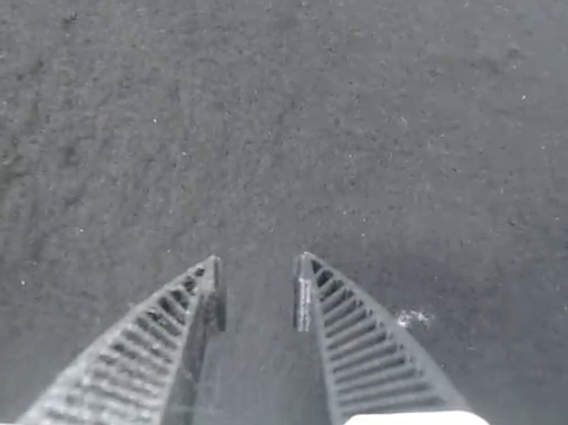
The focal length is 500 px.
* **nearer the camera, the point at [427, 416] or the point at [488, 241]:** point at [427, 416]
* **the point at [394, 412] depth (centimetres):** 8.7
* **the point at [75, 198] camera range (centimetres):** 17.8
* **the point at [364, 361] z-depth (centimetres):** 9.8
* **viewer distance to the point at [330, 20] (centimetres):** 20.4
